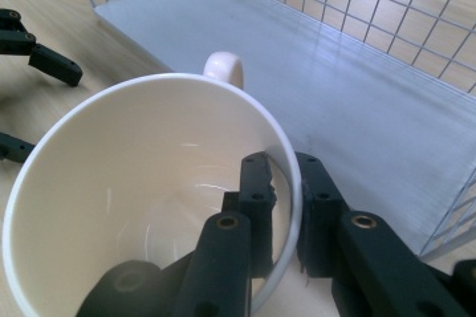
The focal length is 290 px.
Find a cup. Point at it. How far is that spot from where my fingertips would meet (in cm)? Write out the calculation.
Where the fingertips would meet: pixel (275, 175), depth ≈ 11.2 cm
Cup: pixel (129, 173), depth ≈ 15.6 cm
Ahead = object depth - fingertip depth = 15.6 - 11.2 = 4.4 cm
Right of the fingertips ≈ -7.6 cm
Down from the fingertips ≈ 0.1 cm
Straight-line distance = √(ahead² + right² + down²) = √(4.4² + (-7.6)² + 0.1²) = 8.8 cm
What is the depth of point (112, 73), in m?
0.286
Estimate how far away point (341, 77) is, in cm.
25.4
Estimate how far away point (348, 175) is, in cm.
19.9
